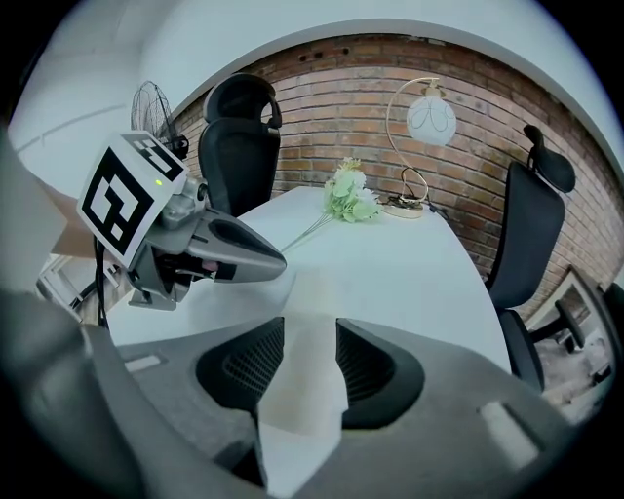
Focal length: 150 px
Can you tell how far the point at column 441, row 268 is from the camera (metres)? 0.220 metres, roughly.
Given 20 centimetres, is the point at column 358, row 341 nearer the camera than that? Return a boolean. True
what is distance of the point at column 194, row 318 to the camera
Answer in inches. Around 6.1 inches.
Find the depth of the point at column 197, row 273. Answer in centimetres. I'd estimate 10.9 centimetres.
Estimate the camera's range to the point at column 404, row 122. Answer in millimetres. The depth is 413 millimetres.
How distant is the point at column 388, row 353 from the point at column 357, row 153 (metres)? The distance is about 0.696 metres.
